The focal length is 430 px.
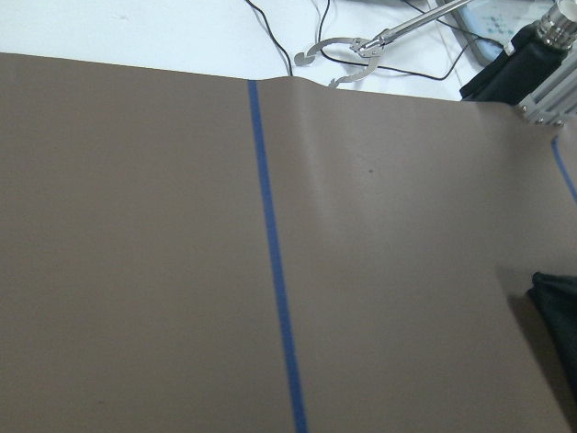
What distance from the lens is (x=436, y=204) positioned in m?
0.465

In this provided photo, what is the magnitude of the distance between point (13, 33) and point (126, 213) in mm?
361

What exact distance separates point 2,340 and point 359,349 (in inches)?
10.77

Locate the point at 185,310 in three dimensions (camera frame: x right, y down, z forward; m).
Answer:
(-0.083, 0.075, 0.343)

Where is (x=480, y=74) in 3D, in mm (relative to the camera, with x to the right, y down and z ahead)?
(265, -196, 590)

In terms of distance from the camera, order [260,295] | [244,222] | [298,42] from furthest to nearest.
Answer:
[298,42] → [244,222] → [260,295]

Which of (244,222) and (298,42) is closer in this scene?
(244,222)

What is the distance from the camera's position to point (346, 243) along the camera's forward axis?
41.3cm

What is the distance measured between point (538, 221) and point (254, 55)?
446mm

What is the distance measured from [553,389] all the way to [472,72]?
56.3 cm

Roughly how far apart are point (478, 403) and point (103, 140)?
1.345 ft

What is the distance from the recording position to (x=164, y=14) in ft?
2.065

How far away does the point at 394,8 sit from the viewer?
788 millimetres

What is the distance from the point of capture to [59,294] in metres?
0.324

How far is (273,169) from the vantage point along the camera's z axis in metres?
0.428

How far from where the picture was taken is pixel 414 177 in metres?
0.474

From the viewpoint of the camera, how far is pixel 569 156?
563 millimetres

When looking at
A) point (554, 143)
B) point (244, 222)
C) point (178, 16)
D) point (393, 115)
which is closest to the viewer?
point (244, 222)

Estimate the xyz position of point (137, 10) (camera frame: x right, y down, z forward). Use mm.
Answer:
(-220, -299, 618)

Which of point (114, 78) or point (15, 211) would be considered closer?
point (15, 211)

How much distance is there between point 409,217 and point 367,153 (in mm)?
84

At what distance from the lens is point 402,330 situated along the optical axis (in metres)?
0.385

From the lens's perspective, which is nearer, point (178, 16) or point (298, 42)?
point (178, 16)
